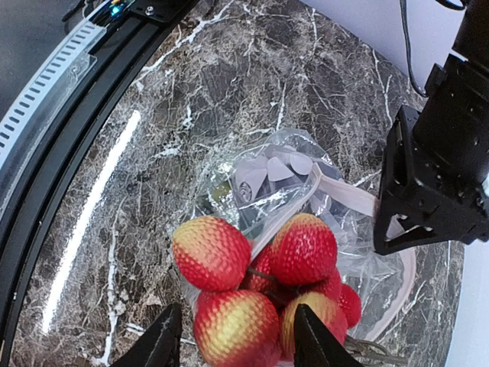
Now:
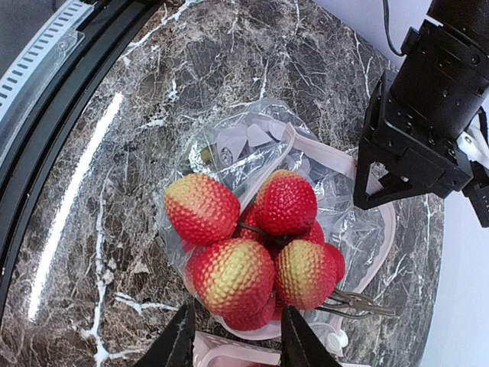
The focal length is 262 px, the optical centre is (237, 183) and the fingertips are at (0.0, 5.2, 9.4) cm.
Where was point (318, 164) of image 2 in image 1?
[343, 205]
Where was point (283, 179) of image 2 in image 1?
[303, 227]
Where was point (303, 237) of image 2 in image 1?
[318, 288]
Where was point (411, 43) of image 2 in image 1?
[437, 84]
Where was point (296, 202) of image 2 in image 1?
[313, 254]
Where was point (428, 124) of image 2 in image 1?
[455, 172]
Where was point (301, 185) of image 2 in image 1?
[321, 235]
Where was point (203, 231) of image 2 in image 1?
[207, 281]
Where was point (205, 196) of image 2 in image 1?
[211, 245]
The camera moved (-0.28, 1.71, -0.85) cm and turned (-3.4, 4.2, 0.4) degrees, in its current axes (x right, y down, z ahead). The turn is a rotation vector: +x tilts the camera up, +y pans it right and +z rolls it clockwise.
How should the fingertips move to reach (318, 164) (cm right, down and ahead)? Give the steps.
Same point in image 1: (343, 205)
Lens distortion: small
Corrected for the turn = (343, 205) rotated by (3.4, -4.2, -0.4) degrees = (321, 188)
Shift in y = 188 - 164 = 24 px
Pixels from centre = 188 - 183 = 5 px
Depth = (focal length * move down - pixels from centre * move ahead) / shift = (262 * 1.71 - 5 * (-0.85)) / 24 = (448.02 - (-4.25)) / 24 = 452.27 / 24 = 18.8 cm
Right of the camera: about 6.1 cm
Down from the camera: about -1.5 cm
From the fingertips = (right, down, depth) - fingertips = (6.1, -1.5, 18.8) - (0.0, 5.2, 9.4) = (6.1, -6.7, 9.4) cm
Between the fingers? no
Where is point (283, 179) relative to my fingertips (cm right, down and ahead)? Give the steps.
Same point in image 1: (303, 227)
Lens distortion: small
Corrected for the turn = (303, 227) rotated by (3.4, -4.2, -0.4) degrees = (283, 210)
Shift in y = 210 - 179 = 31 px
Pixels from centre = 210 - 183 = 27 px
Depth = (focal length * move down - pixels from centre * move ahead) / shift = (262 * 1.71 - 27 * (-0.85)) / 31 = (448.02 - (-22.95)) / 31 = 470.97 / 31 = 15.2 cm
Right of the camera = (x - centre x) * depth / focal length = (283 - 237) * 15.2 / 262 = 2.7 cm
Down from the camera = (y - centre y) * depth / focal length = (179 - 183) * 15.2 / 262 = -0.2 cm
From the fingertips = (right, down, depth) - fingertips = (2.7, -0.2, 15.2) - (0.0, 5.2, 9.4) = (2.7, -5.4, 5.8) cm
Between the fingers? no
